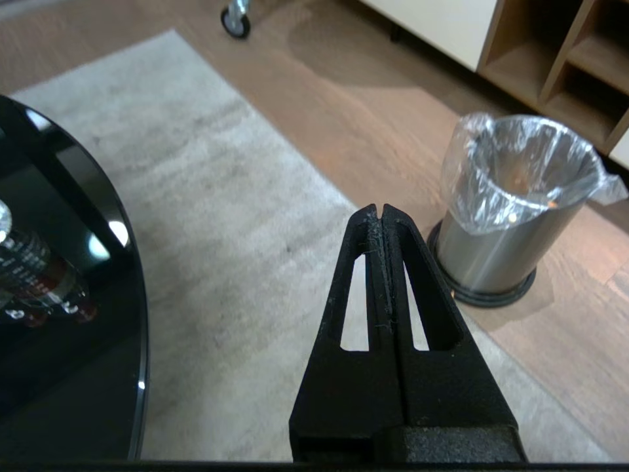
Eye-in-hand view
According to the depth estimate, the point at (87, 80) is one hundred thirty-three centimetres from the camera.
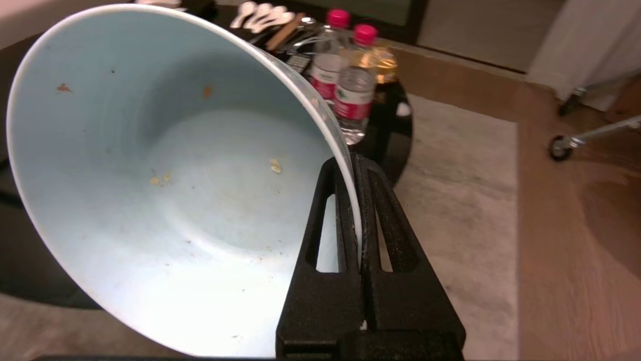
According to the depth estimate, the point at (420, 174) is one hundred twenty-six centimetres from the camera.
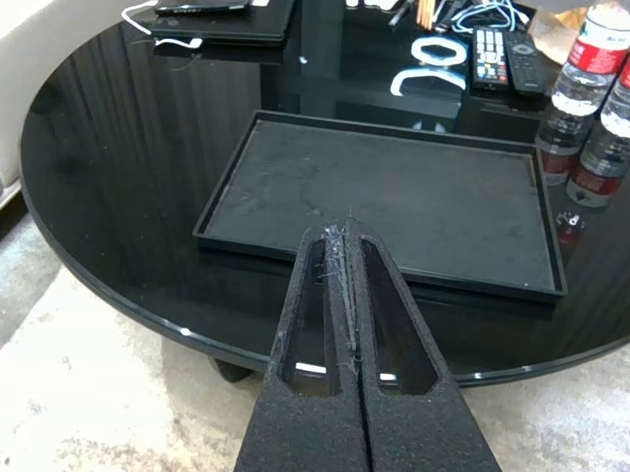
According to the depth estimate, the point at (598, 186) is sixty-three centimetres from the camera.
